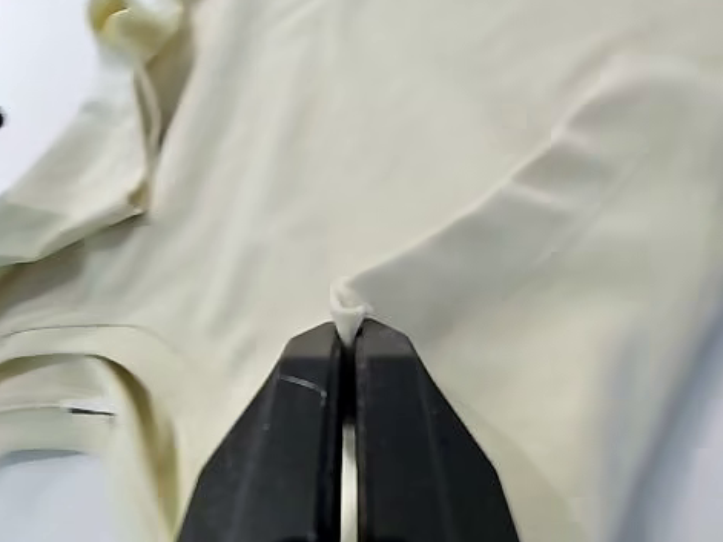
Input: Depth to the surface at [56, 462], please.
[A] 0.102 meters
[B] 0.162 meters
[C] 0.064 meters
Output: [B] 0.162 meters
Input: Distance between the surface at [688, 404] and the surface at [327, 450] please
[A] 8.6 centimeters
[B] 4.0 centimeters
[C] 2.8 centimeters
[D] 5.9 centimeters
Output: [A] 8.6 centimeters
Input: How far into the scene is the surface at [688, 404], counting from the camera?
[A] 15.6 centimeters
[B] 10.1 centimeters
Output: [B] 10.1 centimeters
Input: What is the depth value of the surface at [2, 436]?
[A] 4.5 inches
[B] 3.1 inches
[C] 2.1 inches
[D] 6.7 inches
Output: [D] 6.7 inches
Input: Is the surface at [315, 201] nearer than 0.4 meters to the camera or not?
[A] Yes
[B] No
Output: [A] Yes
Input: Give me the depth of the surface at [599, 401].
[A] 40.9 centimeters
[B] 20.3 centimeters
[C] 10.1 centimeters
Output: [C] 10.1 centimeters
